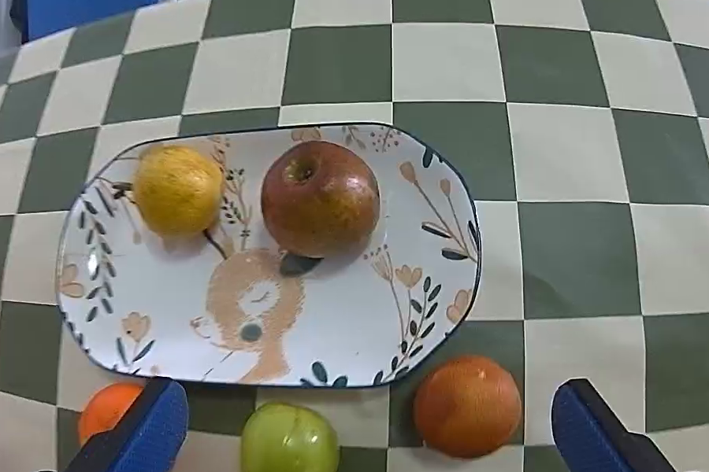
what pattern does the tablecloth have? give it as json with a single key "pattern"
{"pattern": "checkered"}
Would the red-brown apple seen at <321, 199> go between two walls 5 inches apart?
Yes
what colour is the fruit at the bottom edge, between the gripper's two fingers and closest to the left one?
light green
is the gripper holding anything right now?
no, nothing's between its fingers
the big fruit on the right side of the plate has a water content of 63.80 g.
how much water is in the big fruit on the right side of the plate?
it has 63.80 g of water in it.
